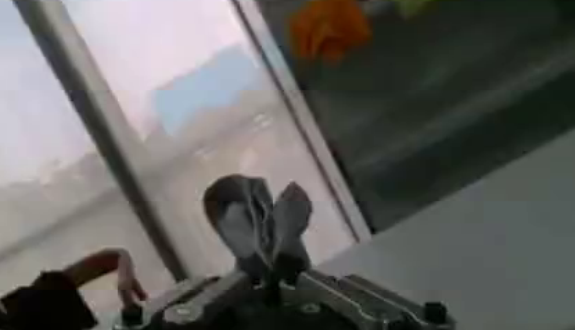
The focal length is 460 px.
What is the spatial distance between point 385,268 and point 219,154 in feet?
4.128

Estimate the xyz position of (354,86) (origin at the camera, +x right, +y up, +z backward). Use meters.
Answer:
(0.218, 0.263, -1.553)

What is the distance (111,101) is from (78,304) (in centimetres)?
76.4

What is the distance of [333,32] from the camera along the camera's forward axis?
44.38 inches

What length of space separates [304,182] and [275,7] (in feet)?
2.173

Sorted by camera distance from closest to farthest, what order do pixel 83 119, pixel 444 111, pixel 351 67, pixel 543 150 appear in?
pixel 543 150 < pixel 444 111 < pixel 351 67 < pixel 83 119

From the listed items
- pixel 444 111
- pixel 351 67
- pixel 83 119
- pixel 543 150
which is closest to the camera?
pixel 543 150

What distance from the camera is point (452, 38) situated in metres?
1.561

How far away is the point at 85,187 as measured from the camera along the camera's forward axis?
1.774 meters

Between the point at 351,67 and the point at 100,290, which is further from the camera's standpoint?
the point at 100,290

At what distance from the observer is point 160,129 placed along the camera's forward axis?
174.4cm

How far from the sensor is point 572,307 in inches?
15.69

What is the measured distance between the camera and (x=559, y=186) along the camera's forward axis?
1.874ft

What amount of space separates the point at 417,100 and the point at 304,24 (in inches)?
20.97

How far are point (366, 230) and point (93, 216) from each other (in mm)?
1176

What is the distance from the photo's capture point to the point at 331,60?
1163 mm

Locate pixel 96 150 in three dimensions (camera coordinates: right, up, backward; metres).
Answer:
(-0.756, 0.057, -1.739)

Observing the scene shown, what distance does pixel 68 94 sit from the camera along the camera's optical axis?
1.693m

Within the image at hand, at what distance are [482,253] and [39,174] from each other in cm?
172.1

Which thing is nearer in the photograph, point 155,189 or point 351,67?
point 351,67

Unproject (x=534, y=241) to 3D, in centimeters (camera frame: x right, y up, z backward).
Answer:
(25.2, -7.9, -49.8)

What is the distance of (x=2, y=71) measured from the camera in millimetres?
1650
